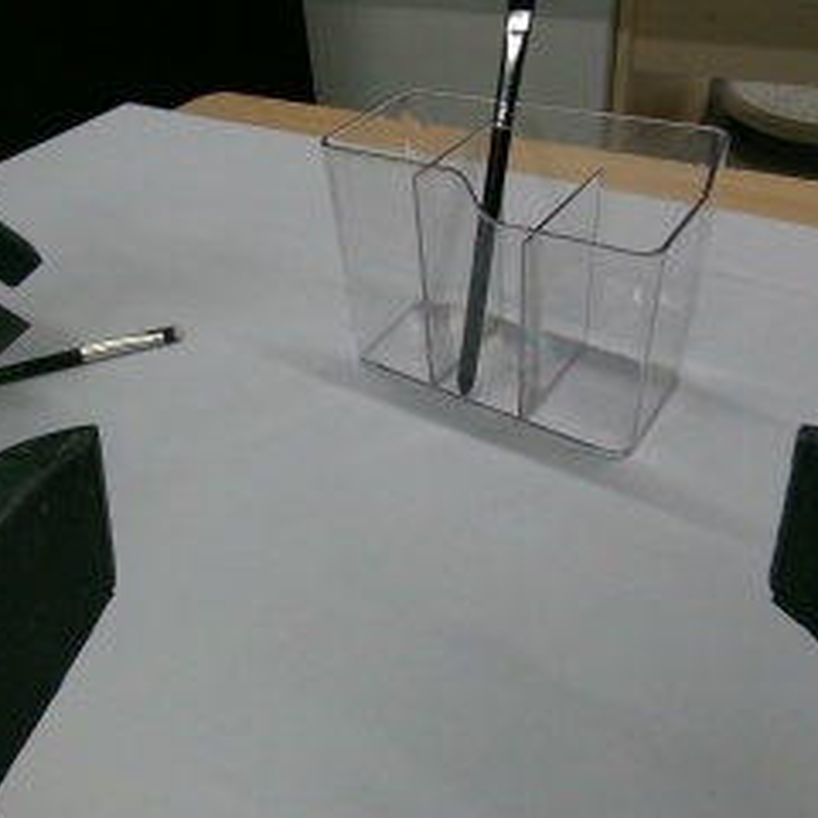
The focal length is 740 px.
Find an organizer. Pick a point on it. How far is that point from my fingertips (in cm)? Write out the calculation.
Where the fingertips would meet: pixel (431, 451), depth ~ 11.2 cm
Organizer: pixel (598, 250), depth ~ 22.3 cm
Forward = object depth - fingertip depth = 22.3 - 11.2 = 11.1 cm
Right of the fingertips ~ 5.9 cm
Down from the fingertips ~ -5.4 cm
Straight-line distance = sqrt(forward**2 + right**2 + down**2) = sqrt(11.1**2 + 5.9**2 + (-5.4)**2) = 13.7 cm
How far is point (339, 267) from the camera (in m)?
0.400
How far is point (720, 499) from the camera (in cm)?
25.1
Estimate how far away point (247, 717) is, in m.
0.213
